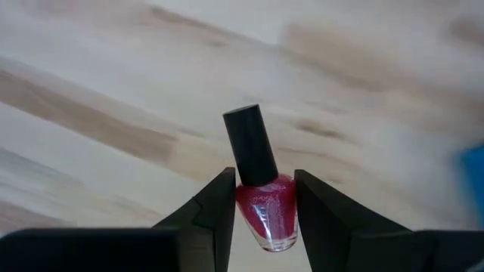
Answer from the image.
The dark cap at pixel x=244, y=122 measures 1.5 cm across.
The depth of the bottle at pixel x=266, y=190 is 9.3 cm.
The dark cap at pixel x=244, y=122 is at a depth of 9.4 cm.
